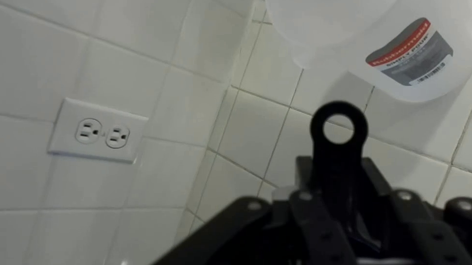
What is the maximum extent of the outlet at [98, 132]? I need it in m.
0.111m or so.

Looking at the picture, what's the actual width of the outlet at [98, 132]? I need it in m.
I'd put it at 0.070m.

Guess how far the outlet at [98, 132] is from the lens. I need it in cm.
About 46.4cm from the camera.

